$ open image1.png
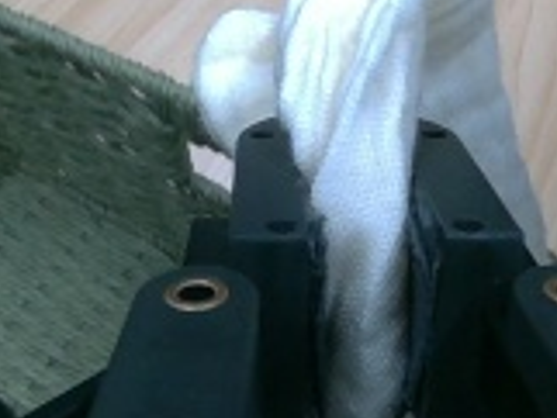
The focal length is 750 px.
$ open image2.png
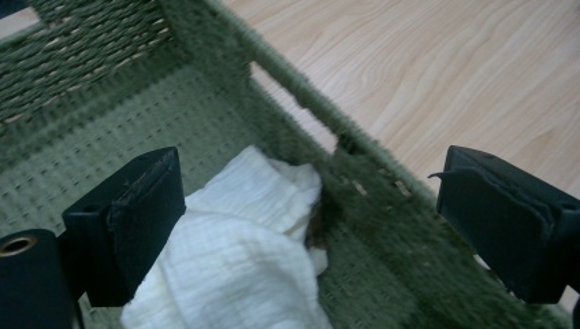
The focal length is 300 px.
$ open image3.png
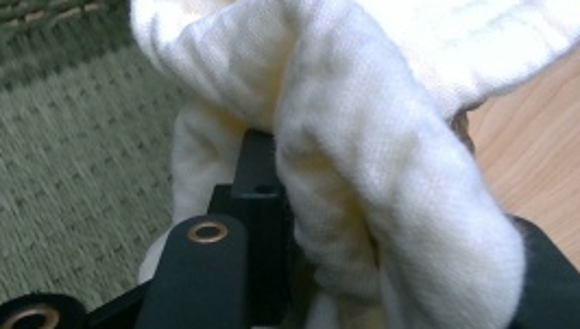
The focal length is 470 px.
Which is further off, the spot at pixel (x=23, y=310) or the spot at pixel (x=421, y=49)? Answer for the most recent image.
spot at pixel (x=421, y=49)
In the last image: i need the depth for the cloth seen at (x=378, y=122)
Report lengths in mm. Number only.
68
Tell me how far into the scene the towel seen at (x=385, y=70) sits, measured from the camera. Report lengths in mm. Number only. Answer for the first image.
99
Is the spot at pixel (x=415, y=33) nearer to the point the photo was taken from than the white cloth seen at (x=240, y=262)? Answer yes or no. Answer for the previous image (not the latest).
no
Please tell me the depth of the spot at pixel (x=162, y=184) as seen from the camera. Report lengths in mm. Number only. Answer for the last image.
268
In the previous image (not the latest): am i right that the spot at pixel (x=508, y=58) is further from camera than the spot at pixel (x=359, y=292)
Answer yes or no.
yes
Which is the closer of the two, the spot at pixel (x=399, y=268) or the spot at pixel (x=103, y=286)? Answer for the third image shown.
spot at pixel (x=399, y=268)
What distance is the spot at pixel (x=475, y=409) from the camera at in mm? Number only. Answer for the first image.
86
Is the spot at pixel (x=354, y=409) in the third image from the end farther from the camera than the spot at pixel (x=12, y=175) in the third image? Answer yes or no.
no
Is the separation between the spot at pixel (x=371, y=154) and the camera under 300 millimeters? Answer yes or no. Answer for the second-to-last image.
yes
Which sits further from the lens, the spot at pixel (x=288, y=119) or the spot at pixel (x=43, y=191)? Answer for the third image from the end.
spot at pixel (x=43, y=191)
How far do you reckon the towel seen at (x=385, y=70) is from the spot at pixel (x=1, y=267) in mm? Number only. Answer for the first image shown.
244
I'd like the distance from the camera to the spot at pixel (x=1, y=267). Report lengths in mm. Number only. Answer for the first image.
304
